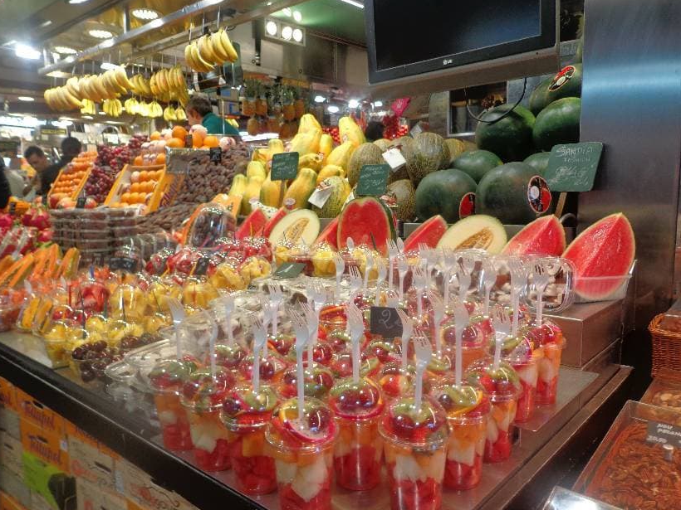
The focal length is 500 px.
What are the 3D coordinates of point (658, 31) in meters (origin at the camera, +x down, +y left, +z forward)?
(-0.84, -1.19, 1.86)

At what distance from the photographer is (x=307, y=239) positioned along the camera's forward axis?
2512 mm

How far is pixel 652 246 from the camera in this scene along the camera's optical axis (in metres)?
1.93

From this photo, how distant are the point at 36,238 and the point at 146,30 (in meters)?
2.18

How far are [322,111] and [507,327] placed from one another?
7.93 meters

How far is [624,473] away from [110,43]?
526 cm

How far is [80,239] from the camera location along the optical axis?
265cm

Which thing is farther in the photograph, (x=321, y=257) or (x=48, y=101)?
(x=48, y=101)

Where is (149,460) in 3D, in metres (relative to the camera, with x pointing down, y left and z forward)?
(0.47, 0.44, 1.15)

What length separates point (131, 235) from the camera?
2755mm

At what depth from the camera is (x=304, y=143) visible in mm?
3298

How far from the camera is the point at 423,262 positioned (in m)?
1.62

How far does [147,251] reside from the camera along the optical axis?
2.48 metres

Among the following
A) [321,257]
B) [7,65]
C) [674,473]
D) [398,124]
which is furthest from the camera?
[7,65]

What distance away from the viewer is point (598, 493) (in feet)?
3.52

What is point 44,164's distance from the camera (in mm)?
7903

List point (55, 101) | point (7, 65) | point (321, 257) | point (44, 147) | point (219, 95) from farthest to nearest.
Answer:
point (44, 147) > point (7, 65) > point (55, 101) > point (219, 95) > point (321, 257)

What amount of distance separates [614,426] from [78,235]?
2.57 m

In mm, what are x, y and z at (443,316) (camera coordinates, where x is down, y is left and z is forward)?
(155, -261, 1259)

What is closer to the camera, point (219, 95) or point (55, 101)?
point (219, 95)

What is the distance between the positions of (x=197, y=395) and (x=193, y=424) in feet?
0.22

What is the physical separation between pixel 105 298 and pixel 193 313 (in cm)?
48

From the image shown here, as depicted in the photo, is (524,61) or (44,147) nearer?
(524,61)
